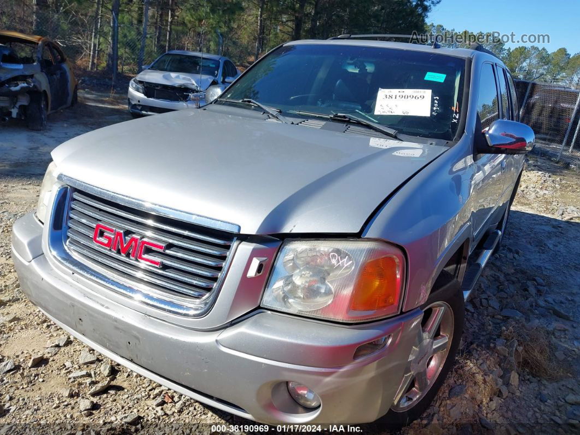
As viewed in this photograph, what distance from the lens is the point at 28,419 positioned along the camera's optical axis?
7.25ft

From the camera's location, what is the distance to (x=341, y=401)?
174 centimetres

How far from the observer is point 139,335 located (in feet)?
6.17

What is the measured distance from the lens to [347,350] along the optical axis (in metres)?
1.68

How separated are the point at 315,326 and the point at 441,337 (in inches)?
37.5

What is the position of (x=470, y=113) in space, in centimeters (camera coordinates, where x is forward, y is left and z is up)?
(286, -105, 61)

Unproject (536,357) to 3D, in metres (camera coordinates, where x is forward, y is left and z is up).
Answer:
(3.06, -1.54, -0.87)

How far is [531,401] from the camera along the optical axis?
2756mm

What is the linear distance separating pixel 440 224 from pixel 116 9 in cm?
1508

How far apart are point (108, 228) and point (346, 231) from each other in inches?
39.4

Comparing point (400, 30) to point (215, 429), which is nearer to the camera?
point (215, 429)

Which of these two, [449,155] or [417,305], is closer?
[417,305]

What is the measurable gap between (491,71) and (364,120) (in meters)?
1.44

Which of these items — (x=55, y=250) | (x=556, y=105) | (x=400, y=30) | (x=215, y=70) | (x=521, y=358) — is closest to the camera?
(x=55, y=250)

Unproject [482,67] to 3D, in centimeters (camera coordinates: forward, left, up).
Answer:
(338, -132, 104)

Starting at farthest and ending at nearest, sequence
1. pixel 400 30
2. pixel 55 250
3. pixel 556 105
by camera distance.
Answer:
pixel 400 30, pixel 556 105, pixel 55 250

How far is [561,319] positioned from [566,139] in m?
11.7

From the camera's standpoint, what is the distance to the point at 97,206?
6.85 ft

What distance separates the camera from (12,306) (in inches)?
121

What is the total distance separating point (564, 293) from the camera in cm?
432

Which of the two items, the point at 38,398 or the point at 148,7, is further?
the point at 148,7

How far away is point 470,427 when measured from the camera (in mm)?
2475

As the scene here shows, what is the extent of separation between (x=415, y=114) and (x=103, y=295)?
1965 mm
